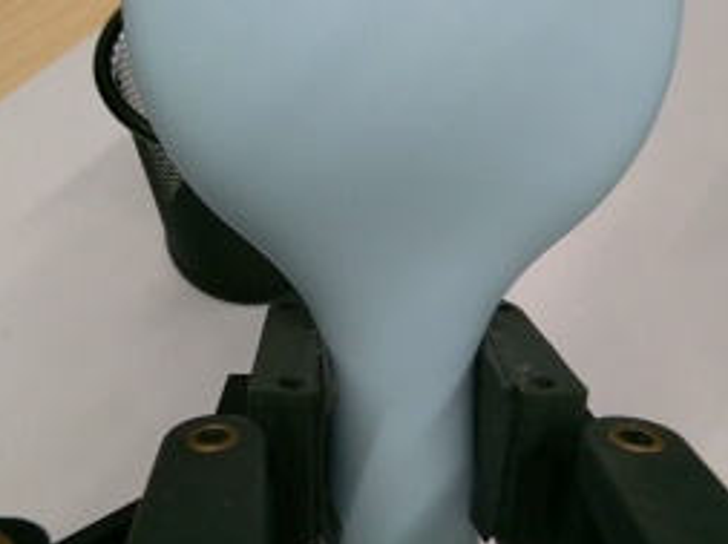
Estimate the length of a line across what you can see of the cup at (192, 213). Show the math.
Actual size ≈ 11.0 cm
Endpoints: (95, 56), (248, 303)
Size in pixels = √((248 - 95)² + (303 - 56)²) = 291 px
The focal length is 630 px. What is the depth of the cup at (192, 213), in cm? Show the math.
Distance = focal length × actual size / size in pixels = 630 × 11.0 / 291 = 23.8 cm
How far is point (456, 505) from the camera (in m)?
0.087
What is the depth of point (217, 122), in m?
0.078
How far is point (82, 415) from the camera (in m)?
0.251
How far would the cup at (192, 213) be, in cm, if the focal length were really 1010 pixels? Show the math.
Distance = focal length × actual size / size in pixels = 1010 × 11.0 / 291 = 38.2 cm
